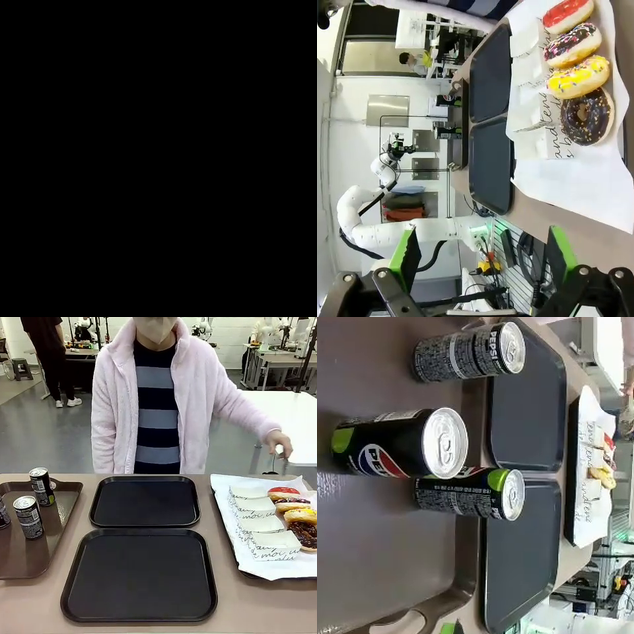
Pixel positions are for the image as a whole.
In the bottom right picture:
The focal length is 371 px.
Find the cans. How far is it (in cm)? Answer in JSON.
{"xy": [405, 445], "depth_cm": 26.9}
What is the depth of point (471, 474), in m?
0.38
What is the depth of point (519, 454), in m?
0.63
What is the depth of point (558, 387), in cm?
78.3
